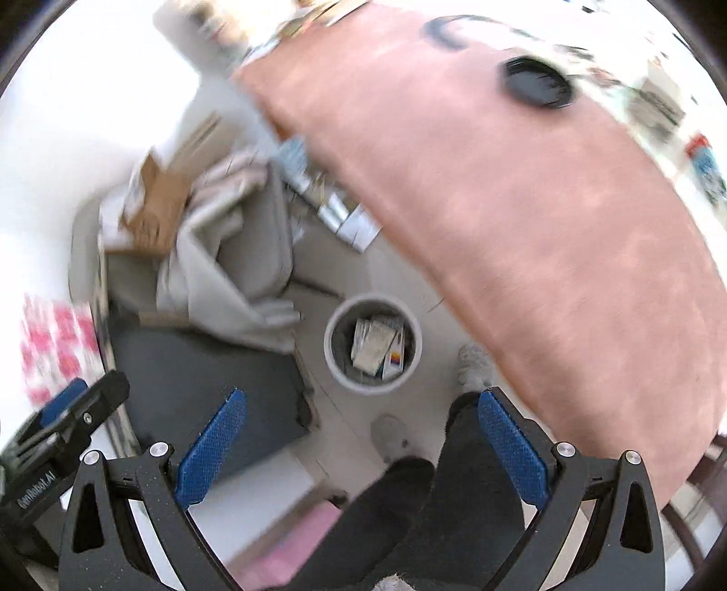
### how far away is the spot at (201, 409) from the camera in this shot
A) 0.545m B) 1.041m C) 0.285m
A

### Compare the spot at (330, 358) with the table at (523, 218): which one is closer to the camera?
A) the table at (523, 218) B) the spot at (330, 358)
A

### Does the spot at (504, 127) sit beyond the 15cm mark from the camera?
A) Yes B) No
A

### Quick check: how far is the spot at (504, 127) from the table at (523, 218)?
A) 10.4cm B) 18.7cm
A

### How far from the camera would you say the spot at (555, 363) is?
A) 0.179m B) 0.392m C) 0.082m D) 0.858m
A

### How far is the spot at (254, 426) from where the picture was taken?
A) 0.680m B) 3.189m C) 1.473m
A

